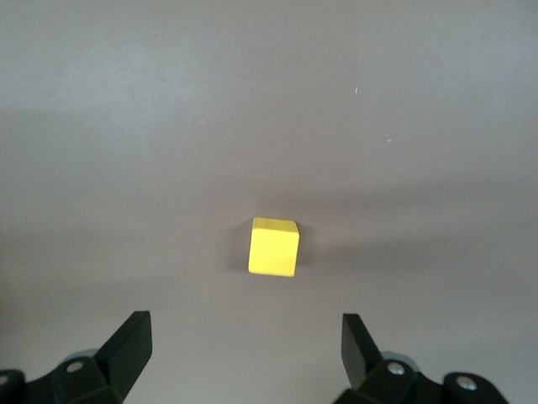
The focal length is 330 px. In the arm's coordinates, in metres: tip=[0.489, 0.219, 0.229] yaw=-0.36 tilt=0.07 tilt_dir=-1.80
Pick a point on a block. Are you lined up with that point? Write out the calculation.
Block: at (274, 247)
Going straight down, the gripper lands at: (257, 229)
Gap right in the image ≈ 0.017 m
Gap up in the image ≈ -0.018 m
Image right, in the arm's axes = (cos(yaw), sin(yaw)) = (cos(-0.36), sin(-0.36)) = (0.936, -0.352)
Image up, in the arm's axes = (-sin(yaw), cos(yaw)) = (0.352, 0.936)
Move = gap right · image right + gap up · image up = 0.017 · (0.936, -0.352) + (-0.018) · (0.352, 0.936) = (0.010, -0.023) m
Goal = tip + move = (0.489, 0.219) + (0.010, -0.023) = (0.499, 0.196) m
Length of the move = √(0.010² + (-0.023)²) = 0.025 m
Lined up (within 0.02 m)? 0.025 ≥ 0.02, so no
